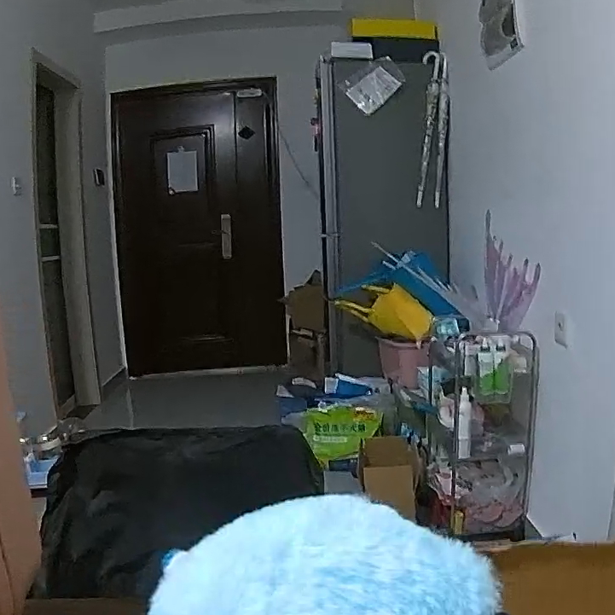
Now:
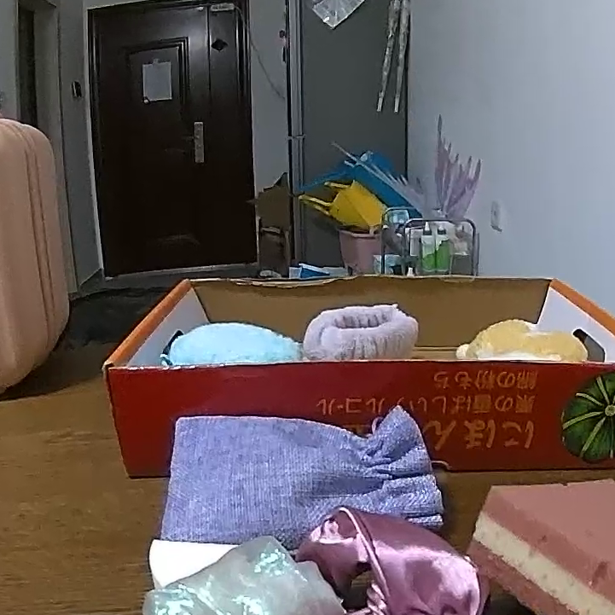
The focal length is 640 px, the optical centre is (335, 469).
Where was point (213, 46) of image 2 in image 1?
[240, 134]
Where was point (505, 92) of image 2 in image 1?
[569, 186]
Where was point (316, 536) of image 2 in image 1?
out of view
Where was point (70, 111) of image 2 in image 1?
[92, 200]
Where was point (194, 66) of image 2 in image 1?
[220, 155]
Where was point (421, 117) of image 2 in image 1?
[465, 212]
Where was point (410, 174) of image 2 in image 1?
[455, 275]
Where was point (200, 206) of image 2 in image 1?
[228, 305]
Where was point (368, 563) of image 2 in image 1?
out of view
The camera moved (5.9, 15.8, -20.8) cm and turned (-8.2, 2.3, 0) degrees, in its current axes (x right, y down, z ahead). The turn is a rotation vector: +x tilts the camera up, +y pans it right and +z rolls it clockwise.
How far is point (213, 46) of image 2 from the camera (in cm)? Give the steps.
In image 1: (240, 134)
Lens distortion: too large to triangulate
Estimated depth ≈ 380.7 cm
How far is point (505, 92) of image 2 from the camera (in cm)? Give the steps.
In image 1: (569, 186)
Lens distortion: too large to triangulate
Estimated depth ≈ 158.4 cm
